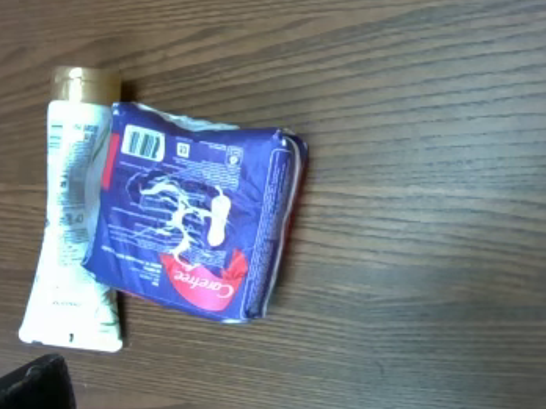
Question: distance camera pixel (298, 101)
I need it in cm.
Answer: 36.3 cm from the camera.

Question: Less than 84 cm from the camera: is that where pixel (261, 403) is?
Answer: Yes

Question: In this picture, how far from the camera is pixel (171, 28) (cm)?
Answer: Depth: 40.2 cm.

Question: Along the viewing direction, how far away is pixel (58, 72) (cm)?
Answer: About 37.7 cm from the camera.

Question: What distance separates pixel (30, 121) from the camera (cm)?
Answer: 45.1 cm from the camera.

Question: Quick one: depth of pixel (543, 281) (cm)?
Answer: Roughly 30.3 cm from the viewpoint.

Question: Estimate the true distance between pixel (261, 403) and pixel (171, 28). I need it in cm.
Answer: It's about 29.1 cm.

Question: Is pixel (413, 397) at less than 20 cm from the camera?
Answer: No

